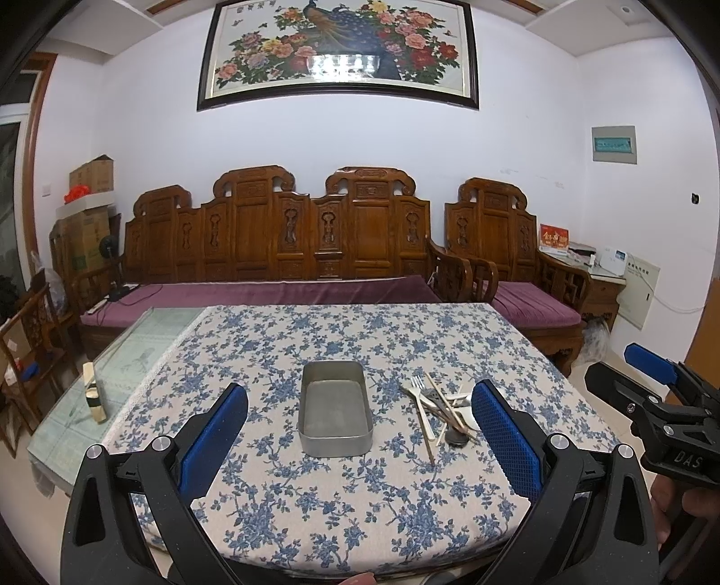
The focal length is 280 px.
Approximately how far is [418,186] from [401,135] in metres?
0.337

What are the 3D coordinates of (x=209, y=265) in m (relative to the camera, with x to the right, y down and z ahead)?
(-0.927, -0.254, 1.521)

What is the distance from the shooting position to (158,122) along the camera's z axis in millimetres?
1207

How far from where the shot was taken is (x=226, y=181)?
4.675ft

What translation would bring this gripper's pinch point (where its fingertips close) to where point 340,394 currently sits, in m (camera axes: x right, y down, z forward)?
(-0.040, 0.148, 0.424)

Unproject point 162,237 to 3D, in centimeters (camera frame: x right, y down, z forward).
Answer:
(-131.5, -45.7, 146.3)

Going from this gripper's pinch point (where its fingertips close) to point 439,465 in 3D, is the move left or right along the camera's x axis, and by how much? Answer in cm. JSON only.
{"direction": "right", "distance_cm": 13.3}

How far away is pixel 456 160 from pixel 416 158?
262mm

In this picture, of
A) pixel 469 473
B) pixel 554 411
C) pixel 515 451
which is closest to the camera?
pixel 515 451

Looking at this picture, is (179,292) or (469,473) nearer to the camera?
(469,473)

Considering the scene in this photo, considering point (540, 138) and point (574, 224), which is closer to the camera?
point (540, 138)

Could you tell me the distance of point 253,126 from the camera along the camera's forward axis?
1.332m

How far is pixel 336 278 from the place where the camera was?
158.1 centimetres

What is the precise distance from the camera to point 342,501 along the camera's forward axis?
33.2cm

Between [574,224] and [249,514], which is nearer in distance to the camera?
[249,514]

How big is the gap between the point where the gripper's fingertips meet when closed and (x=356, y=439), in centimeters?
31.3

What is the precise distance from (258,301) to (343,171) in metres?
0.874

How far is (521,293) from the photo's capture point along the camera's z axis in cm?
138.6

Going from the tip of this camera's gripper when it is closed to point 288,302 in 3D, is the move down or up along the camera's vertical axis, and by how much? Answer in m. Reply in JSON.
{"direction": "up", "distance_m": 0.054}

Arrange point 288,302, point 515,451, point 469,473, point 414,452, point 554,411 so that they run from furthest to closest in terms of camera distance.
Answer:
point 288,302 → point 554,411 → point 414,452 → point 469,473 → point 515,451

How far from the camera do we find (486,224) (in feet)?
5.180

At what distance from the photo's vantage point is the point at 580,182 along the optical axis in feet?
4.875

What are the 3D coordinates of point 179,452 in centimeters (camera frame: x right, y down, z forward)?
(-5.6, 4.6, 6.4)

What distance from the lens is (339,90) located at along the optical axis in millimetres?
1276

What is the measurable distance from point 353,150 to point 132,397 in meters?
1.572

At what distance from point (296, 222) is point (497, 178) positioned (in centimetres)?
131.7

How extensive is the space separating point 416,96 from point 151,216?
1.885 metres
